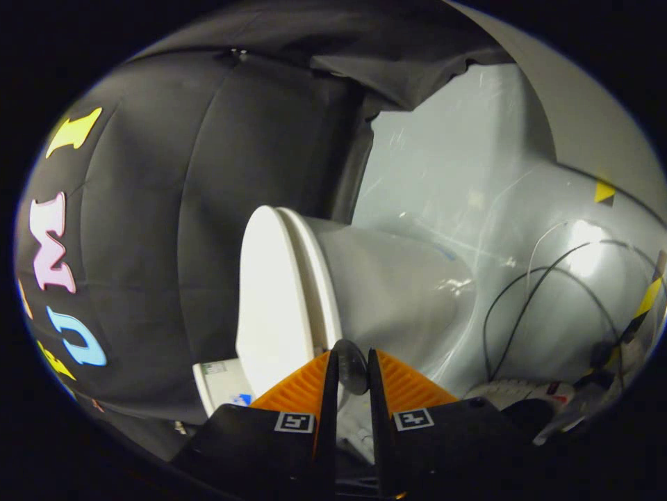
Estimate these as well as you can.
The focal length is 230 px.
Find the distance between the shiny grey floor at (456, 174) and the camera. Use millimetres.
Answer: Roughly 310 mm.
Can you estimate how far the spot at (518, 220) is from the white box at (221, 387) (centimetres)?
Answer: Roughly 70.8 cm.
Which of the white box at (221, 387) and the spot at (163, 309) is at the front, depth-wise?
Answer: The white box at (221, 387).
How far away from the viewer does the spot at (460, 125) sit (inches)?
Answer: Roughly 11.5 in.
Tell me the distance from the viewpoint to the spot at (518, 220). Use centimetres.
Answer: Roughly 22.2 cm.
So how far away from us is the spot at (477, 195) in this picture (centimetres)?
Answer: Roughly 27.9 cm.
